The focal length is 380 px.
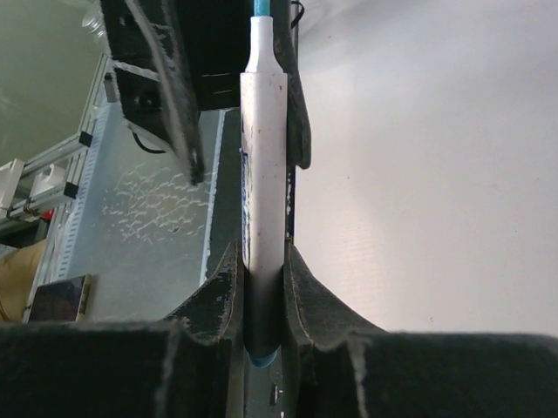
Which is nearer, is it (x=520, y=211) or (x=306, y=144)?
(x=306, y=144)

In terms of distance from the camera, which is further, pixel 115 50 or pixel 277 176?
pixel 115 50

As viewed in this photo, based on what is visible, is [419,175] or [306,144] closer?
[306,144]

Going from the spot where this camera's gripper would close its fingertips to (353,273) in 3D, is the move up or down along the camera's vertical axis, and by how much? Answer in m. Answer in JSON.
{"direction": "down", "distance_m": 0.045}

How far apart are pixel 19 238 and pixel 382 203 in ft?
6.854

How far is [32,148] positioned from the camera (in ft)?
6.050

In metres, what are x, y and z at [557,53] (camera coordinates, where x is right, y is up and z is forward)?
(0.245, 0.137, 0.334)

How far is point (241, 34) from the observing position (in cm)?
16.3

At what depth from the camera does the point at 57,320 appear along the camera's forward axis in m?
0.594

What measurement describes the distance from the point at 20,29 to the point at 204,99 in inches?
65.25

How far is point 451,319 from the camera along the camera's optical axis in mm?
304

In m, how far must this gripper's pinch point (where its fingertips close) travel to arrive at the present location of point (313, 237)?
0.258

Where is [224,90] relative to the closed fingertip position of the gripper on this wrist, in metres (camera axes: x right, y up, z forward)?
(-0.020, 0.071, 0.021)

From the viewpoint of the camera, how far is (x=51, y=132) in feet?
5.874

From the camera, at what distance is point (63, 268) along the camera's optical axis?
666 mm

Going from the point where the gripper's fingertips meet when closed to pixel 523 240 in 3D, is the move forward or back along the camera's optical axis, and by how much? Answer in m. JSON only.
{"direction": "forward", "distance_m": 0.147}

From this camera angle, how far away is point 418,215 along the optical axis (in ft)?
1.149

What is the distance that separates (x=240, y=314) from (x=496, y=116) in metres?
0.348

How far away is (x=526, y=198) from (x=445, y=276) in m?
0.089

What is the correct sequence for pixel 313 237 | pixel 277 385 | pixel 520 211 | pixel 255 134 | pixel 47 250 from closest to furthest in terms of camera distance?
1. pixel 255 134
2. pixel 520 211
3. pixel 277 385
4. pixel 313 237
5. pixel 47 250

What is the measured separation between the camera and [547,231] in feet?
0.951

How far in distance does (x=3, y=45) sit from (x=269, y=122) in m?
1.789

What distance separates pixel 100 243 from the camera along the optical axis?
62.7cm

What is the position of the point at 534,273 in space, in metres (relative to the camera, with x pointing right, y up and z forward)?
(0.192, -0.048, 0.285)

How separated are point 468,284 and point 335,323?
0.897 ft

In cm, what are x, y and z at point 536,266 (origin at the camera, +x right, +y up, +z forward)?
(19.4, -4.4, 28.5)

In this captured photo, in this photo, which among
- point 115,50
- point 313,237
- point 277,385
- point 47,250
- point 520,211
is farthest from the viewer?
point 47,250
